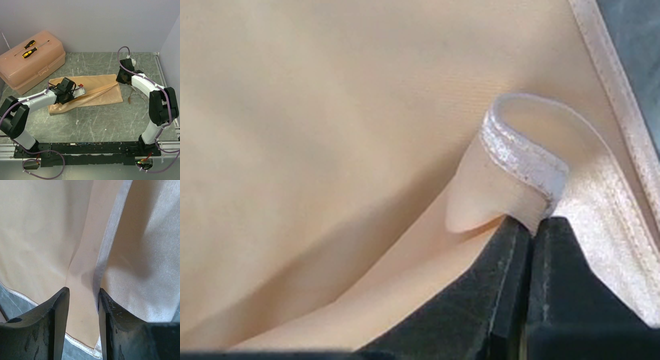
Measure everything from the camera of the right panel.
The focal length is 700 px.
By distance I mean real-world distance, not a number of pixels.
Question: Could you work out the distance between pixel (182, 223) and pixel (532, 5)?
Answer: About 15.7 cm apart.

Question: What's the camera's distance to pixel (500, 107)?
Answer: 21.0 cm.

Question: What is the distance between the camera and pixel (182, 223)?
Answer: Pixel (182, 223) sits about 28.3 cm away.

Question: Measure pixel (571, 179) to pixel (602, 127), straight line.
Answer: 2.1 cm

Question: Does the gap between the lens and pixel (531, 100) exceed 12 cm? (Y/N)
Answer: Y.

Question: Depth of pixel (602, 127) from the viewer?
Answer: Its depth is about 20.9 cm.

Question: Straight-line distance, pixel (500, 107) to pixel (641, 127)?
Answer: About 4.4 cm apart.

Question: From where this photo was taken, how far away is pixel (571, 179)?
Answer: Close to 20.2 cm.

